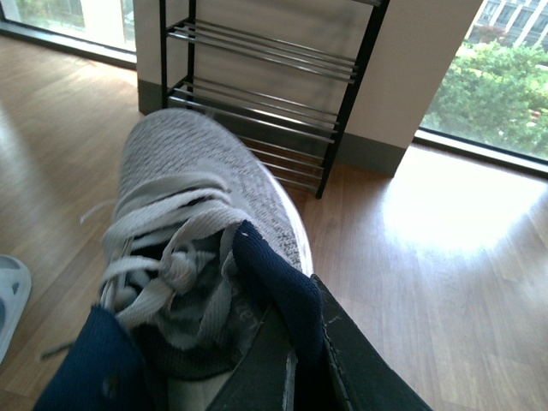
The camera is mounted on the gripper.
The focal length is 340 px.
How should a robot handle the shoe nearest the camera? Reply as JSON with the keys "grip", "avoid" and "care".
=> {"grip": "hold the sides of the shoe with gentle, steady pressure", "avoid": "catching or pulling the laces", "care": "keep it level and set it down sole first"}
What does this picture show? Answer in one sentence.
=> A gripper holds a grey shoe with pale laces in a bright room with a wooden-looking floor and an empty black rack.
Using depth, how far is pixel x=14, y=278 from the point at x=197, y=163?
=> 68.7 centimeters
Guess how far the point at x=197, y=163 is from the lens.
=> 16.1 centimeters
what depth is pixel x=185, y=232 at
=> 11.1 centimeters
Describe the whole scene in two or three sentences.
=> A grey lace-up shoe is held close to the camera by a gripper with dark blue finger pads. Behind it, a black metal rack with empty shelves stands against a light wall on a wood-look floor. There are windows on both sides, with greenery outside the right one, and part of a white item of footwear shows at the left edge.
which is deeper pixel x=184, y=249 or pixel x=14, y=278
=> pixel x=14, y=278
